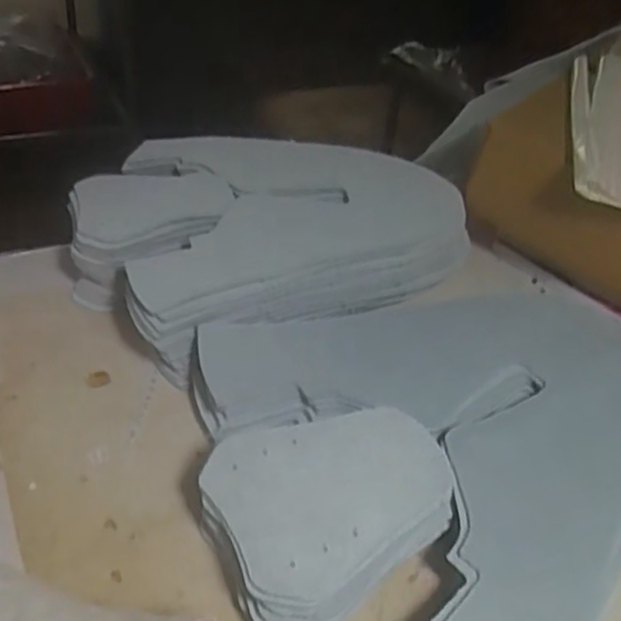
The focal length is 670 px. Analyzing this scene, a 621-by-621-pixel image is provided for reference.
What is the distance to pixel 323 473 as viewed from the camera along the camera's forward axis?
327 millimetres

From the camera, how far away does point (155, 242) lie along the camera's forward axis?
1.425 feet

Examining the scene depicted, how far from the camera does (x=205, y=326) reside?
39.2 centimetres

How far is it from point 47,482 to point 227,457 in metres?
0.098

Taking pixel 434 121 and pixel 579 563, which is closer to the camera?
pixel 579 563

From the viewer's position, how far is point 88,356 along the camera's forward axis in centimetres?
41.6

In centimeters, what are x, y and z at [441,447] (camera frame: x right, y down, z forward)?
(6.9, 7.2, 35.4)

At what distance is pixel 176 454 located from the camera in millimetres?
369

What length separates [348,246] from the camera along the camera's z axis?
0.450 metres

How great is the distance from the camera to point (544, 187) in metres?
0.476

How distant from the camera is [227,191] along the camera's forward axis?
18.78 inches

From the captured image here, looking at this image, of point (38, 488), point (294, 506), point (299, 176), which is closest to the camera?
point (294, 506)

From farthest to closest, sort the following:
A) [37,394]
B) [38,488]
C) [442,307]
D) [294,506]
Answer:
1. [442,307]
2. [37,394]
3. [38,488]
4. [294,506]

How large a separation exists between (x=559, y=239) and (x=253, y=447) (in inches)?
11.57

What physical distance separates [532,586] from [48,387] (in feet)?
0.925

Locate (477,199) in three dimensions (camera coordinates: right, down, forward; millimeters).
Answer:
(128, -85, 513)

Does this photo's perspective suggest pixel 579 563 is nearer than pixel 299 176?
Yes

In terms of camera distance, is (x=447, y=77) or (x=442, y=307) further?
(x=447, y=77)

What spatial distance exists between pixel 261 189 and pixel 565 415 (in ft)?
0.842

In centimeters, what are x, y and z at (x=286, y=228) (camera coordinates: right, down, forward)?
(-1.6, -5.6, 45.6)

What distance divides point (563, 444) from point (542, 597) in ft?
0.317

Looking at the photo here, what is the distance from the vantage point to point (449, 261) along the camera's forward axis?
1.609 feet

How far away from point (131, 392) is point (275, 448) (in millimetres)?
116
